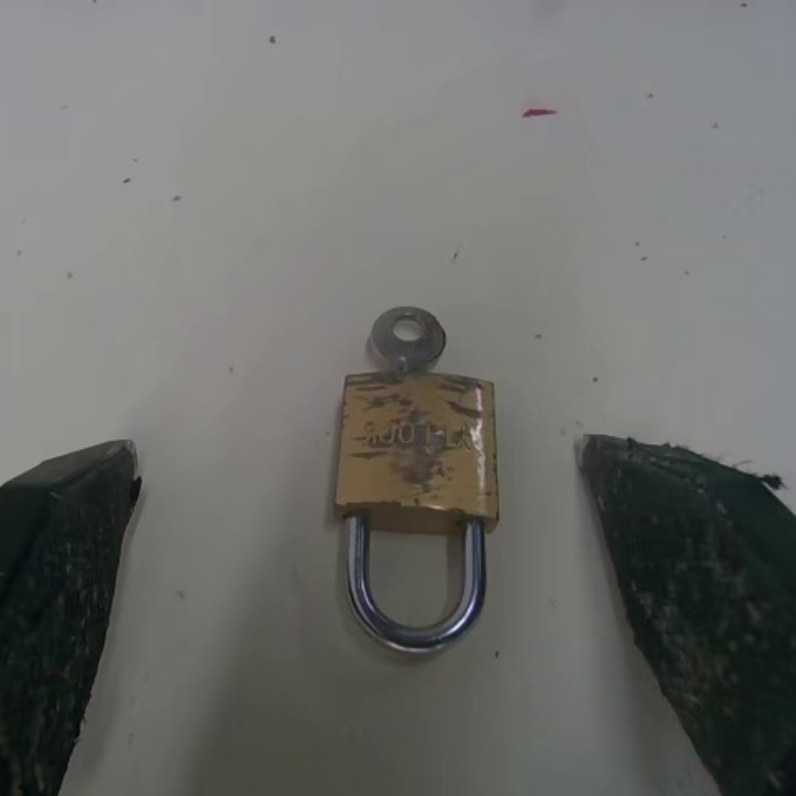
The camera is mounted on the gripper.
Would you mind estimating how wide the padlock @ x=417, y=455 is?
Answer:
Around 2.3 cm across.
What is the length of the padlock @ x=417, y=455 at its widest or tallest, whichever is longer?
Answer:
My estimate is 5.7 cm.
